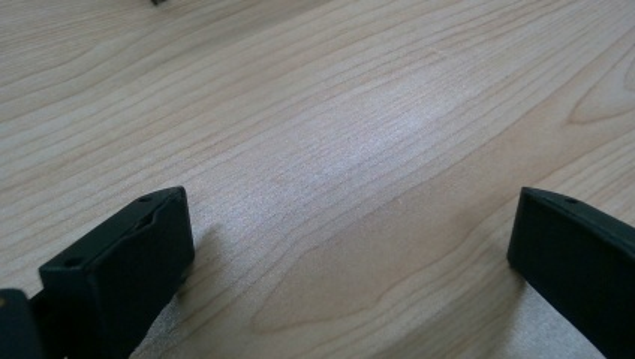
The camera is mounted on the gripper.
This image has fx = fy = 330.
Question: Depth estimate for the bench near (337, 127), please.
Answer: 0.117 meters

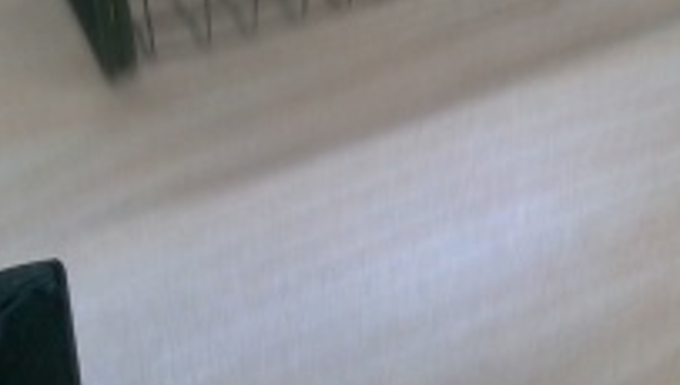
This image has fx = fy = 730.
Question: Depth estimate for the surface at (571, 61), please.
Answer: 0.197 meters

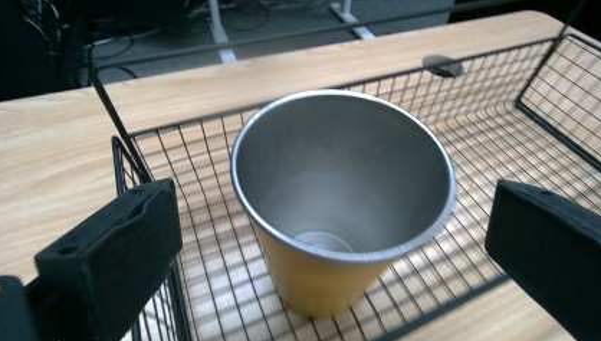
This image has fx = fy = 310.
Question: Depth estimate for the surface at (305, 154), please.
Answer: 0.171 meters

